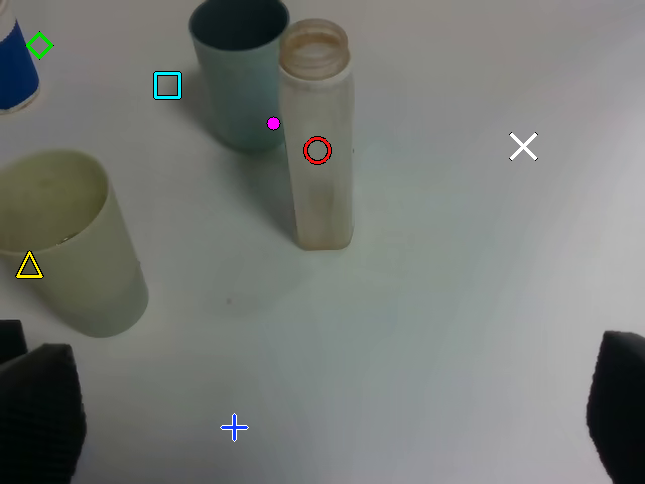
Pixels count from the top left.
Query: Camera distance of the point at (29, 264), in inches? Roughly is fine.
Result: 11
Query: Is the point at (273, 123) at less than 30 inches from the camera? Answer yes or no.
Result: Yes.
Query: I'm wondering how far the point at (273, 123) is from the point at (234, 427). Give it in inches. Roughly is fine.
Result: 9
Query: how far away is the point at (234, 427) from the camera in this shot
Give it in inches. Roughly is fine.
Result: 13
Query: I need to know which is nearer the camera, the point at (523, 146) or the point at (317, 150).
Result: point at (317, 150)
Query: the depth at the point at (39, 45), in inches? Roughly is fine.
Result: 22
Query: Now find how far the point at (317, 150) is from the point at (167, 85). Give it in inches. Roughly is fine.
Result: 9
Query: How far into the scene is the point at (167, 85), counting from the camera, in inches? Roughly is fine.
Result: 20
